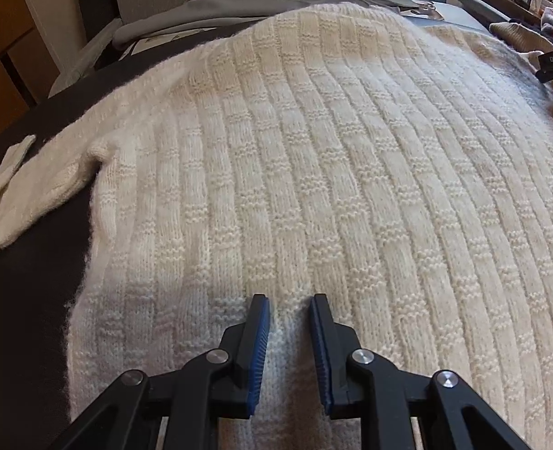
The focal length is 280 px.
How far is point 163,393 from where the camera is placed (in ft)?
0.213

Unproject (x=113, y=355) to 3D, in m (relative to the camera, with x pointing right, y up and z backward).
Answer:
(-0.080, -0.063, -0.110)

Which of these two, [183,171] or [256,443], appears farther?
[183,171]

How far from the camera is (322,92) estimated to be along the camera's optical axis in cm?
18.7

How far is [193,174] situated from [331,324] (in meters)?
0.117

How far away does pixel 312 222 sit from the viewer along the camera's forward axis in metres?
0.136

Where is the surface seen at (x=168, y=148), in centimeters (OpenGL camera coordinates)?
(-7.4, 5.2, -17.8)

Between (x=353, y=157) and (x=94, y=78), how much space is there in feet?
1.360

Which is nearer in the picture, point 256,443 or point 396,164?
point 256,443

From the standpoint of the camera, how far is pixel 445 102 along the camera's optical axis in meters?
0.175

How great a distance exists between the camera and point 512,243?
0.115m

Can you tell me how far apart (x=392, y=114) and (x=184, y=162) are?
0.467 feet

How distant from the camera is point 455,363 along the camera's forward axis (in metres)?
0.092

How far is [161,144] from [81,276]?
0.107 m

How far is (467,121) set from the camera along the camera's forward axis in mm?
162

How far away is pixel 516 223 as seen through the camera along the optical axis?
120 millimetres

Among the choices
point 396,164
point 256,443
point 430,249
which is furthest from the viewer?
point 396,164

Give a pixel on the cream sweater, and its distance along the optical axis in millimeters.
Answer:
[340, 182], 146 millimeters
